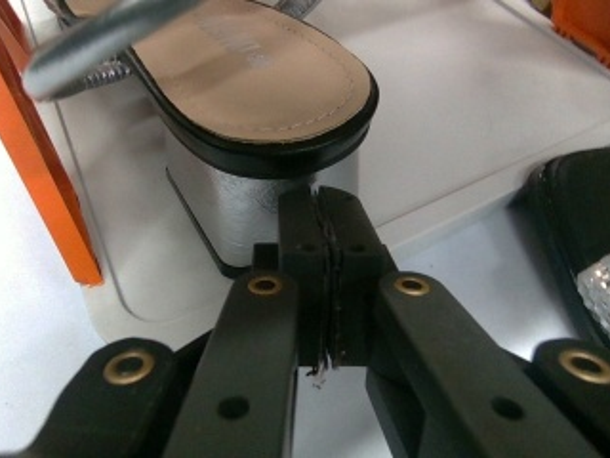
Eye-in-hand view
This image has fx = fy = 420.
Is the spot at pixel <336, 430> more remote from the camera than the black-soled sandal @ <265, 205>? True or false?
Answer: True.
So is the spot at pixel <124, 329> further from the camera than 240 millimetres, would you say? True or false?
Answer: False.
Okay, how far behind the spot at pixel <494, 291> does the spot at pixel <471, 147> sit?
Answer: 23 millimetres.
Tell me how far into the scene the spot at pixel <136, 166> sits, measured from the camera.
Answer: 146 millimetres.
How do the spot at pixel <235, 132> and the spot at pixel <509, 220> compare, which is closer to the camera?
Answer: The spot at pixel <235, 132>.
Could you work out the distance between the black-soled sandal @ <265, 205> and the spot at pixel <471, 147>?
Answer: 105 millimetres.
